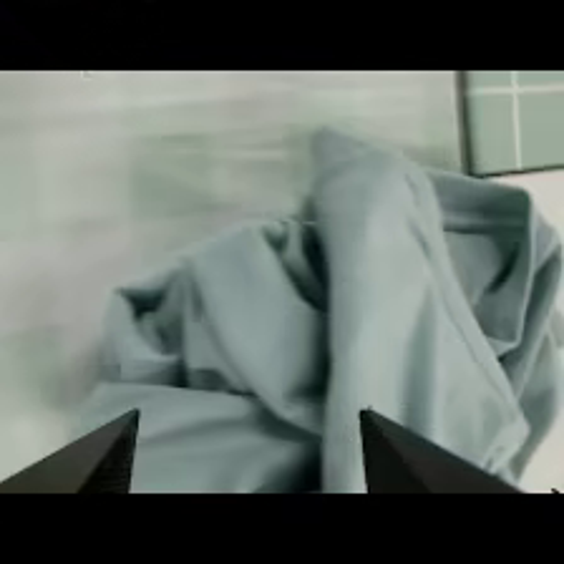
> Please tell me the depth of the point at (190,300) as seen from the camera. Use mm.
Close to 301 millimetres.
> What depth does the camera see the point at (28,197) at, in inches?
11.6 inches or so.
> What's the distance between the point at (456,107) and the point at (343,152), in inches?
I get 3.8 inches.
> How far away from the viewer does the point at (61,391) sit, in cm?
The camera is 30.2 centimetres from the point at (61,391).
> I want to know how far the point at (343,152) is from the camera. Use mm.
It's 331 millimetres away.
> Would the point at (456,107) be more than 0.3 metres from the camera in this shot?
Yes
